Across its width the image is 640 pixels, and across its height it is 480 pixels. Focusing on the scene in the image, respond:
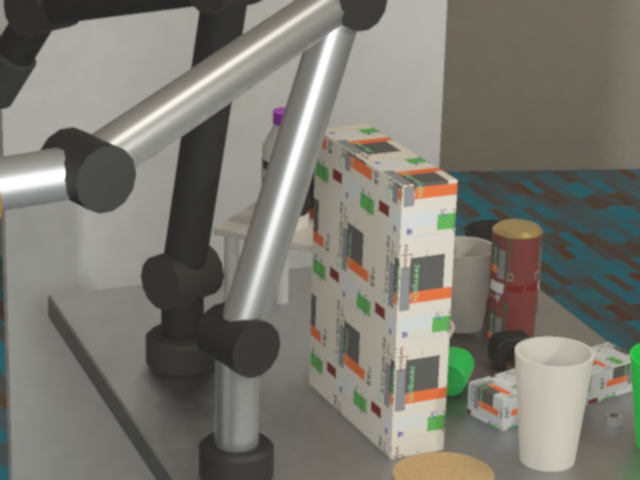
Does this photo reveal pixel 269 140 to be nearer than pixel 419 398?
No

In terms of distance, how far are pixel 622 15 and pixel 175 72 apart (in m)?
2.588

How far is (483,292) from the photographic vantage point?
7.285ft

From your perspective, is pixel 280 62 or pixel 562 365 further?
pixel 562 365

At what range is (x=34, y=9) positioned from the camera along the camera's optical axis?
214.7cm

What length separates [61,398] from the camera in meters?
2.549

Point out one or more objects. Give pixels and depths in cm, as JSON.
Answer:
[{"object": "plug", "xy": [505, 348], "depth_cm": 213.1}, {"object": "can", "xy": [514, 277], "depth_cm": 215.8}]

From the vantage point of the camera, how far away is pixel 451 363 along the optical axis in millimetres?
2066

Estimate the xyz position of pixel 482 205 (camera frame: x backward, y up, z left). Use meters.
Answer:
(-4.709, 0.080, -0.376)

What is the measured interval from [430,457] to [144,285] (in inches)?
14.41

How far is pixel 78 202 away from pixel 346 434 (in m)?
0.538

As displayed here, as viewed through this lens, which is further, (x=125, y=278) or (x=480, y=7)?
(x=480, y=7)

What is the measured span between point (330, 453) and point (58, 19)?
0.559 meters

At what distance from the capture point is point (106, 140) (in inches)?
61.30

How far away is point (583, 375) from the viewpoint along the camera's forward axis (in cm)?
188.3

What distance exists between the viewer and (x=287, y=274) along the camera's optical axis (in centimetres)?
229.1

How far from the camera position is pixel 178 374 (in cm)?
209.5

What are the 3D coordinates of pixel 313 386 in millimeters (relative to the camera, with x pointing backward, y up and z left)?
(-2083, -150, 7)
